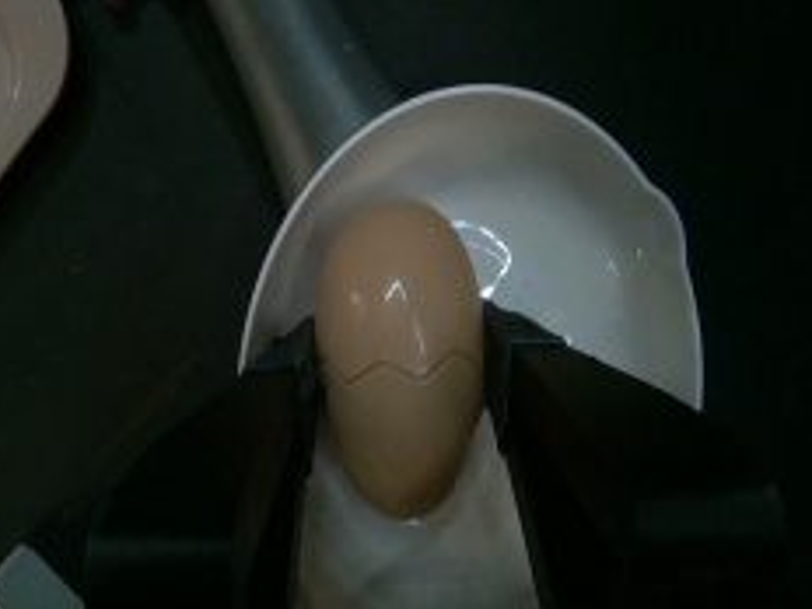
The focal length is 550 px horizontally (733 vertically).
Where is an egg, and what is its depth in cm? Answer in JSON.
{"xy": [397, 299], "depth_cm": 12.0}
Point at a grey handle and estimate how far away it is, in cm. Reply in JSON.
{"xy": [309, 85], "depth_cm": 13.0}
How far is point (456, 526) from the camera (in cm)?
15.8
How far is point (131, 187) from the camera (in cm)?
15.4
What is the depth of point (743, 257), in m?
0.17
